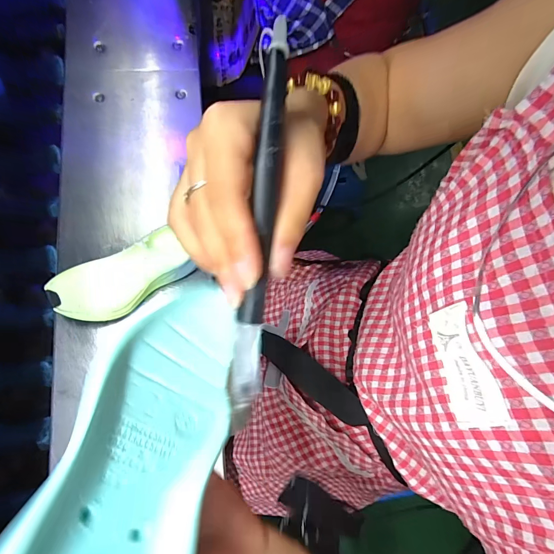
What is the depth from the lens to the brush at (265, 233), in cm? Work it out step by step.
Edge pixels: (285, 18), (239, 427)
True size across the line of sight ≈ 19.2 cm
Size in the image = √((285 − 239)² + (427 − 18)²) = 412 px
Focal length ≈ 330 px
Distance from the camera = focal length × true size / size in the image = 330 × 19.2 / 412 = 15.4 cm
